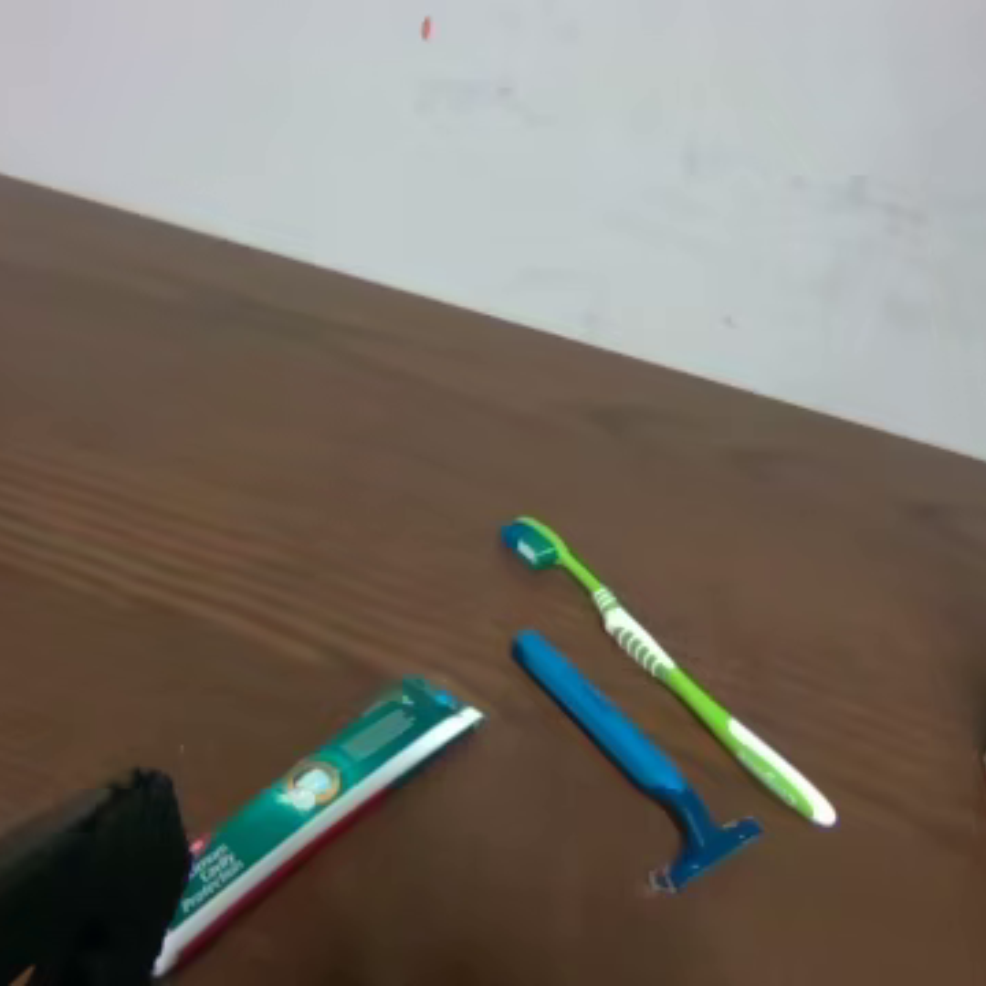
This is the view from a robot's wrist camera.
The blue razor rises 0.02 metres from the table.
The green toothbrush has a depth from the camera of 0.40 metres.
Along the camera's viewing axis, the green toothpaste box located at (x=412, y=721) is 0.29 metres out.
